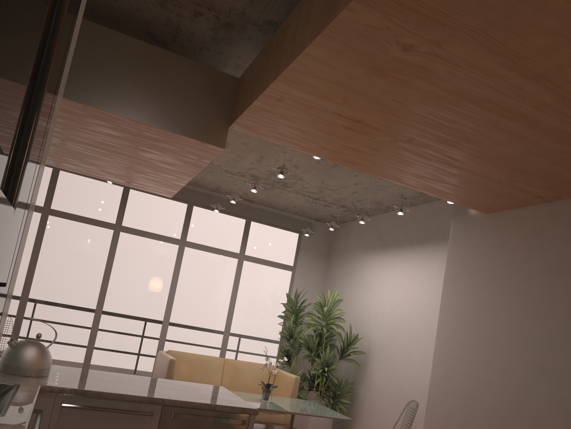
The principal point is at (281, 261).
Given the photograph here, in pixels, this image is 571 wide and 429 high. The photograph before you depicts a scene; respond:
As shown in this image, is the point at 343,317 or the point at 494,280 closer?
the point at 494,280

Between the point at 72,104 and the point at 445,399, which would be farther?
the point at 445,399

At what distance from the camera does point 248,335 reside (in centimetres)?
831

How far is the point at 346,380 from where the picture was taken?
728cm

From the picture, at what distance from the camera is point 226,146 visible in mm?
5896

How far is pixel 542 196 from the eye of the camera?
156 inches

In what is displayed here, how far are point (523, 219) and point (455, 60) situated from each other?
7.69ft

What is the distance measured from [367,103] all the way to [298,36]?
58 cm

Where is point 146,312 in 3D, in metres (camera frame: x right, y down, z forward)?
(-2.11, 0.78, 7.67)

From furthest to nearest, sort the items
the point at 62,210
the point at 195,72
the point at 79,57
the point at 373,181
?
1. the point at 62,210
2. the point at 373,181
3. the point at 195,72
4. the point at 79,57

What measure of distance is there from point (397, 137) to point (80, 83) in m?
2.17

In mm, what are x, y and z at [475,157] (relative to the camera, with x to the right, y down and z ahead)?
(1352, -729, 3438)

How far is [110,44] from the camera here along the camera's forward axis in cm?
339

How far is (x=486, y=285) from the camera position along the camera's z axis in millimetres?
4472

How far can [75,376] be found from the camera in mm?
2912

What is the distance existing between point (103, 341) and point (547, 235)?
609cm

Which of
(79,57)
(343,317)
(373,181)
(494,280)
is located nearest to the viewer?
(79,57)

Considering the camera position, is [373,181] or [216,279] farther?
[216,279]

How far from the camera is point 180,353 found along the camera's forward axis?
6649mm

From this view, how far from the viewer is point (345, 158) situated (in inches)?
154

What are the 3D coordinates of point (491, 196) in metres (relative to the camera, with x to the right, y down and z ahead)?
(1.78, -0.55, 4.17)

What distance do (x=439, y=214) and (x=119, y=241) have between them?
4.71 m

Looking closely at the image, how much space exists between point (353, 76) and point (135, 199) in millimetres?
5687
